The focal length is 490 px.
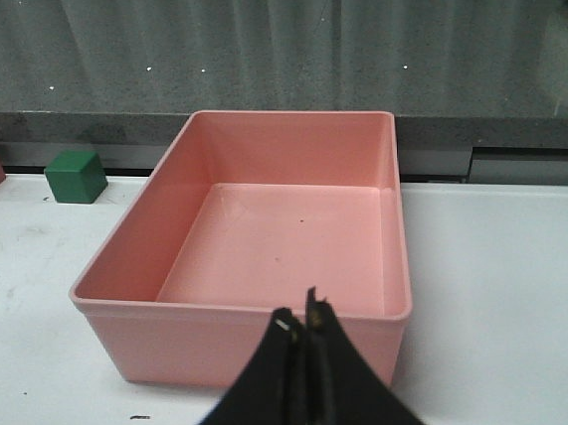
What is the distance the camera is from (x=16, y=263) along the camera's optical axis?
555 mm

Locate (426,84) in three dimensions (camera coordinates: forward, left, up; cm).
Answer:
(65.8, -19.2, 17.2)

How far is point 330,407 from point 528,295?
0.46 meters

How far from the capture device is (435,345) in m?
0.43

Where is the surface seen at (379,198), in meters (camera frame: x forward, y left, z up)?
(0.603, -0.118, 0.018)

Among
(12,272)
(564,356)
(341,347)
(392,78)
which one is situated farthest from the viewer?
(392,78)

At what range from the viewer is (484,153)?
2.006 ft

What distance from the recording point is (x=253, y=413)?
7.3 cm

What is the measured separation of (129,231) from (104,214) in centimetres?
19.9

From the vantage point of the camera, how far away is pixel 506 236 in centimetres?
53.8

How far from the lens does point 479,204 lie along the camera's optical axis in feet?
1.93

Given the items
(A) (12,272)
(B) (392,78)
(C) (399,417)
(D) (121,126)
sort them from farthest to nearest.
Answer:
(B) (392,78) > (D) (121,126) > (A) (12,272) > (C) (399,417)

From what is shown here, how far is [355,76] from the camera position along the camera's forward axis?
2.277ft

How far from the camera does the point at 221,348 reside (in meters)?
0.37

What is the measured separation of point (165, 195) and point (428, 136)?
323mm

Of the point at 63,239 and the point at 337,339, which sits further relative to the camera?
the point at 63,239

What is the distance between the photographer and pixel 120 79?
71.7 cm

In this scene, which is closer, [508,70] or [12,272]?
[12,272]

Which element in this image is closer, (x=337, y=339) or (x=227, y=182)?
(x=337, y=339)

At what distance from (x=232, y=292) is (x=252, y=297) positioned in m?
0.02

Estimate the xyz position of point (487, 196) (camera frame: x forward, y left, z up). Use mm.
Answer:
(599, -250, 20)

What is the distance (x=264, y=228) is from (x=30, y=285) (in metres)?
0.25
